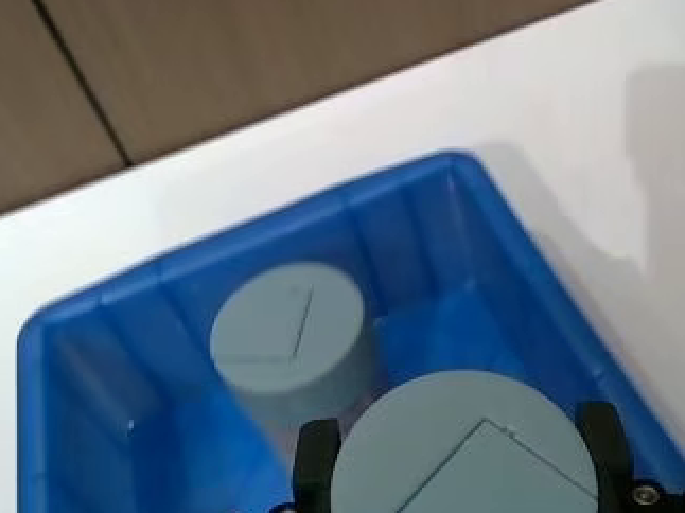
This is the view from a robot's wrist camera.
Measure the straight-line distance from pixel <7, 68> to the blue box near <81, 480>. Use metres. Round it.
Around 0.23 m.

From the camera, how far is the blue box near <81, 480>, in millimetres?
Around 280 mm.

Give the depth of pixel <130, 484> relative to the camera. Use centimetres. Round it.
Around 32 cm.

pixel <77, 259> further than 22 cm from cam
Yes.

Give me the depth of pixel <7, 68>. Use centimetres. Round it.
Around 42 cm.

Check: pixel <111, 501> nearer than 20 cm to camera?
No.

